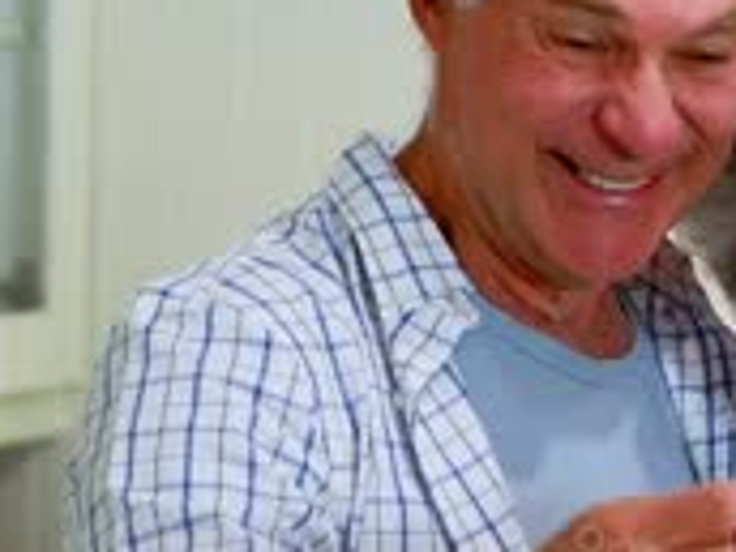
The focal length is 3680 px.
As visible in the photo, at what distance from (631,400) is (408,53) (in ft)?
4.44

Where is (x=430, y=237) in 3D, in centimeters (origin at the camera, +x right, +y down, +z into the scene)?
(3, -2, 166)

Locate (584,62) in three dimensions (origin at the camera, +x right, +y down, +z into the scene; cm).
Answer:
(9, -9, 160)

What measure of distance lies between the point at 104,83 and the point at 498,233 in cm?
154

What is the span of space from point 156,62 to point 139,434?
1707 millimetres

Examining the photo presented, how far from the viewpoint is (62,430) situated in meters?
3.22

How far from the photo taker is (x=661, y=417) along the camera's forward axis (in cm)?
177

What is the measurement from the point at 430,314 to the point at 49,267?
1539 millimetres

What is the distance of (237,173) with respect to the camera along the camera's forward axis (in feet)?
10.3

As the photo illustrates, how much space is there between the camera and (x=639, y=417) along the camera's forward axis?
1754 mm

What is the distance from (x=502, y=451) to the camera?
1.67 meters

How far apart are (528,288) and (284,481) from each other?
0.80 feet

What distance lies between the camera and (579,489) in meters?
1.69

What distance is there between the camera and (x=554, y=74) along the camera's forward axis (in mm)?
1599

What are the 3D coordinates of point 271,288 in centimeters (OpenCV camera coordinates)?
(-4, 1, 157)

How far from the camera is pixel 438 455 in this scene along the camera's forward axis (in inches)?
63.2

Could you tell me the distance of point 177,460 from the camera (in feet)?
4.82
